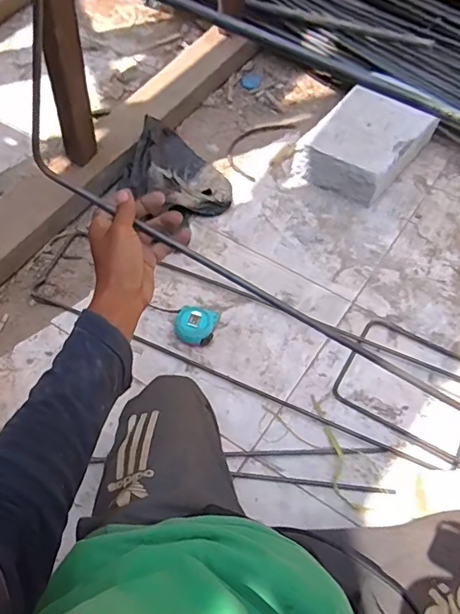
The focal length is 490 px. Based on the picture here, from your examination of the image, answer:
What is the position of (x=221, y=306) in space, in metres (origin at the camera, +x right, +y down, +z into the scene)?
(-0.021, 0.005, 1.053)

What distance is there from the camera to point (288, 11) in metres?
1.518

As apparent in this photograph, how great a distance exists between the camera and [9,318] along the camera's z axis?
1.012 m

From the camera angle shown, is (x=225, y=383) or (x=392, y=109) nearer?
(x=225, y=383)

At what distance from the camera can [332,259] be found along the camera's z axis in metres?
1.152

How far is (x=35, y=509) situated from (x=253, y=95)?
1333 millimetres

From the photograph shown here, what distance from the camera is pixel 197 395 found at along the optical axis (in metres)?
0.803

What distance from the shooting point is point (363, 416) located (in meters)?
0.941

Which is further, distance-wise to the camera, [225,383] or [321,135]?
[321,135]

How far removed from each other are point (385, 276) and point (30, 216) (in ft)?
2.674

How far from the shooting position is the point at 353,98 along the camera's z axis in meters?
1.277

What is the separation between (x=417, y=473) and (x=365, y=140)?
2.438 ft

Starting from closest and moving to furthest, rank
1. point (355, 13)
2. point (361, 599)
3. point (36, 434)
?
point (36, 434), point (361, 599), point (355, 13)

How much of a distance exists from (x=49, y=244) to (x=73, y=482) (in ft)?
2.689

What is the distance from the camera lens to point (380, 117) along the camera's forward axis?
124.9 centimetres

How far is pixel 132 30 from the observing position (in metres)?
1.622

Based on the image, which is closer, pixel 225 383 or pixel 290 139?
pixel 225 383

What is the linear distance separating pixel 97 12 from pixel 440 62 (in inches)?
40.51

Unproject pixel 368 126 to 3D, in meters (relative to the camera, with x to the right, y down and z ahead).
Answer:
(0.300, -0.392, 1.240)

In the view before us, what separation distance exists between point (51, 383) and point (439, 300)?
0.908 meters

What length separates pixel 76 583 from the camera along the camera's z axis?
42.2cm

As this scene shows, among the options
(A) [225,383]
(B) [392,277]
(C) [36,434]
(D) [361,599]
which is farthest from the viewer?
(B) [392,277]

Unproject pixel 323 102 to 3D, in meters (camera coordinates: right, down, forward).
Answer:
(0.237, -0.529, 1.463)
